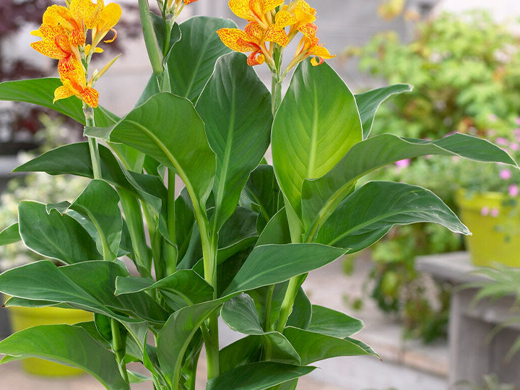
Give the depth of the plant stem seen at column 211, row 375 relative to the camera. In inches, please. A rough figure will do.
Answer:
66 inches
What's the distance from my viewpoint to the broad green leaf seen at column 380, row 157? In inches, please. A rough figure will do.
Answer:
59 inches
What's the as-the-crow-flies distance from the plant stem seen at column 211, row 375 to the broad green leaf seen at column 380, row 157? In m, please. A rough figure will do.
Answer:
0.35 meters
